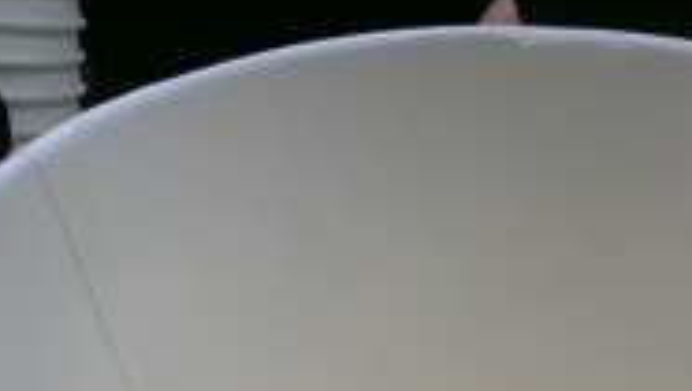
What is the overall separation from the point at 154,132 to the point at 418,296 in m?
0.054

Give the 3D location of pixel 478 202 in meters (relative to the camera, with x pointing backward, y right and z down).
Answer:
(-0.131, 0.022, 0.001)

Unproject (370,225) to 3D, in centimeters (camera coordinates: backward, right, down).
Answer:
(-13.3, 0.4, 0.5)

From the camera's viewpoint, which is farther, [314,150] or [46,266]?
[314,150]

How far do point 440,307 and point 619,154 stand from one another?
40 millimetres

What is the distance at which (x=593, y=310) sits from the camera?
0.131m

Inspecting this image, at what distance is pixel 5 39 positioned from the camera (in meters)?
0.313

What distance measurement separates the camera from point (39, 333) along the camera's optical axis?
9.1cm

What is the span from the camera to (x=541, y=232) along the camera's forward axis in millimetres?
130

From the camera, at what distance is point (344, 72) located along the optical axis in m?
0.124

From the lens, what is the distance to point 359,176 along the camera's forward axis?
130mm

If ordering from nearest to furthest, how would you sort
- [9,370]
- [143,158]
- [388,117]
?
1. [9,370]
2. [143,158]
3. [388,117]

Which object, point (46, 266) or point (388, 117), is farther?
point (388, 117)

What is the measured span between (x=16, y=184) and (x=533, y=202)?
0.076 meters

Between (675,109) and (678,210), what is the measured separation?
15 mm

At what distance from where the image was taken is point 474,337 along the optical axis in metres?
0.140

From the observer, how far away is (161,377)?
0.114 meters

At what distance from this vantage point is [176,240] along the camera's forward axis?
11.4cm

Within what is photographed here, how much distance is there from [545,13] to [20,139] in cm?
23.9

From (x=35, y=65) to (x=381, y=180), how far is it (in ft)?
0.773

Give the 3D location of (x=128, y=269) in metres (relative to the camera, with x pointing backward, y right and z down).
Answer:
(-0.106, -0.029, 0.010)

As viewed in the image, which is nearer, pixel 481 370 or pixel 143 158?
pixel 143 158

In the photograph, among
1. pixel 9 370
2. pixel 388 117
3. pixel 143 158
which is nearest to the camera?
pixel 9 370
